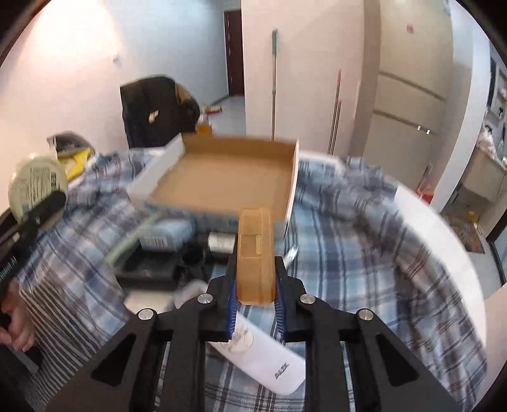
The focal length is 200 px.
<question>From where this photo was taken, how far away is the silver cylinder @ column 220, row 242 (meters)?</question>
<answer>0.222</answer>
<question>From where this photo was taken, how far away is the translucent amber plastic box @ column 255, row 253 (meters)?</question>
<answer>0.103</answer>
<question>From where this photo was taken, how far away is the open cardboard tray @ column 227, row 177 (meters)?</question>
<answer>0.329</answer>
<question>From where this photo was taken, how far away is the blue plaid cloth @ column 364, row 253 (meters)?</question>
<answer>0.219</answer>
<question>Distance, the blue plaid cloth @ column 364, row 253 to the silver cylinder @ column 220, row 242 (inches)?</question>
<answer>7.2</answer>
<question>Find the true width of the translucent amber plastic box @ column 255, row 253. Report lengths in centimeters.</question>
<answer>2.0</answer>
